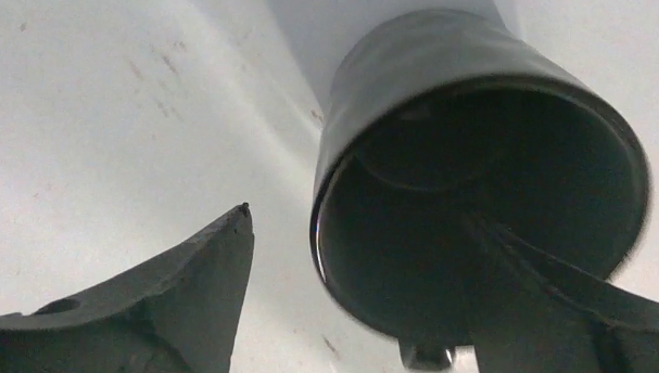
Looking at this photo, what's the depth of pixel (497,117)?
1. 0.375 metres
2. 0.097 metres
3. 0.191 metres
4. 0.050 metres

3

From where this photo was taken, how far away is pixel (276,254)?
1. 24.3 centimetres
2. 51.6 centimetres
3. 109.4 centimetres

1

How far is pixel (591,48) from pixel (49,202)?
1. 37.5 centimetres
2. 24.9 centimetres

2

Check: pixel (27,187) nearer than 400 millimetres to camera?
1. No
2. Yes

2

